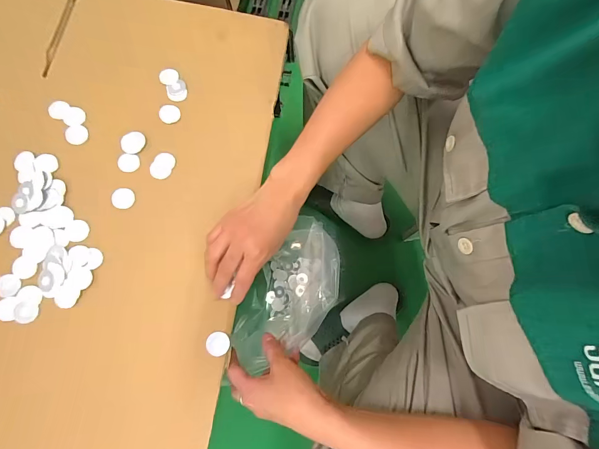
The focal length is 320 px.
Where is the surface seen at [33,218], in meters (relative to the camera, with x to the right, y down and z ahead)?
(-0.328, -0.008, 0.396)

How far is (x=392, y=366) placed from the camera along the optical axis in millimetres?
423

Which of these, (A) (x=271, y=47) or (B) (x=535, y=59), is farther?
(A) (x=271, y=47)

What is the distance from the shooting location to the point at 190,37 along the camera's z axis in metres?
0.459

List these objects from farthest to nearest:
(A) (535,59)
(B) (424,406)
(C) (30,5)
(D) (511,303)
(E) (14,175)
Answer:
1. (C) (30,5)
2. (E) (14,175)
3. (B) (424,406)
4. (D) (511,303)
5. (A) (535,59)

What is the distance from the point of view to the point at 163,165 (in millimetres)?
422

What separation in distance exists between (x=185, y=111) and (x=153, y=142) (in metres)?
0.062

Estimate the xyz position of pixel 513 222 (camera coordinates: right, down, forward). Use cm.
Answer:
(16.5, -0.2, 24.7)

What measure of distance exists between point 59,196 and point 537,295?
506 millimetres

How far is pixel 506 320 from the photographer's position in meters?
0.238

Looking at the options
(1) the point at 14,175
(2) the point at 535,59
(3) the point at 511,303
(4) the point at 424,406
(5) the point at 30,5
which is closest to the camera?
(2) the point at 535,59

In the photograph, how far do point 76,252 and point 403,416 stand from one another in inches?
16.32

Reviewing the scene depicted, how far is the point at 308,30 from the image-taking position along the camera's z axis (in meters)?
0.428

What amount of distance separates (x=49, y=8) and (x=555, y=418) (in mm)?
772

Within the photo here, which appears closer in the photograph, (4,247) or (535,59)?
(535,59)

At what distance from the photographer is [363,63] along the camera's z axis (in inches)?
13.70

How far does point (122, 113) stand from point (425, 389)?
1.704ft

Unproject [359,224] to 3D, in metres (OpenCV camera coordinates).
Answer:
(0.128, 0.000, 0.690)

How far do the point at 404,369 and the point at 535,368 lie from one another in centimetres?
19.4

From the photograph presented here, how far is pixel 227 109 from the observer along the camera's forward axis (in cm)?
45.3

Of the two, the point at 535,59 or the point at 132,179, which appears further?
the point at 132,179

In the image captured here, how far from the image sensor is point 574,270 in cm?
20.4

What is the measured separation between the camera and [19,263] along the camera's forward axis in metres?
0.387
